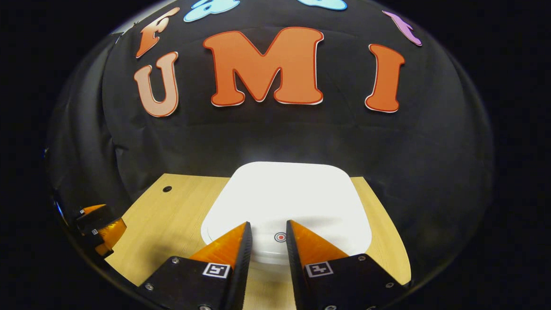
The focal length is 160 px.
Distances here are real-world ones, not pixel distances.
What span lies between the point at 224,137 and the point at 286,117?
0.223 m

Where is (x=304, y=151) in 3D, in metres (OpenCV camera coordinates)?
(0.101, -0.014, 0.514)

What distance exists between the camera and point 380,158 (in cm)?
52.2

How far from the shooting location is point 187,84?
373mm

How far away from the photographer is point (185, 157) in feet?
1.873

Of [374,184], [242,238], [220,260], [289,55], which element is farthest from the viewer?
[374,184]

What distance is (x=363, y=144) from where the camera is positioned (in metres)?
0.494

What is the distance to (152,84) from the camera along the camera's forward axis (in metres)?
0.361

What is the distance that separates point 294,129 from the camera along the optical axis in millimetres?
463

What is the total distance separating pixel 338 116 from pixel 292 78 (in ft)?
0.630

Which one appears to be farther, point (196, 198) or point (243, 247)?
point (196, 198)

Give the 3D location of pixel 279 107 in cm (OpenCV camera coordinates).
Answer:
(1.2, -15.6, 41.8)

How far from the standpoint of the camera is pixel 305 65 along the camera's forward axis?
0.330 m

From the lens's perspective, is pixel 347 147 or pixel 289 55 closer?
pixel 289 55

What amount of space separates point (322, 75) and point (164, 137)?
64.2cm

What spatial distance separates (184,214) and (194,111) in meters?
0.413

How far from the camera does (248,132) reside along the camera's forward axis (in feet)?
1.567

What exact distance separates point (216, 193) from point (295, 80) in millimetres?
527

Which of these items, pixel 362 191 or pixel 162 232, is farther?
pixel 362 191

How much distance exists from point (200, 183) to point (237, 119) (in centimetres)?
37.4

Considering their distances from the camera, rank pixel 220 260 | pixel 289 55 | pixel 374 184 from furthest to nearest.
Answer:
pixel 374 184
pixel 289 55
pixel 220 260

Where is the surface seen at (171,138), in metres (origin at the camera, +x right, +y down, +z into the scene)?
(-0.426, -0.081, 0.514)

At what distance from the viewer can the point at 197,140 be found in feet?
1.679
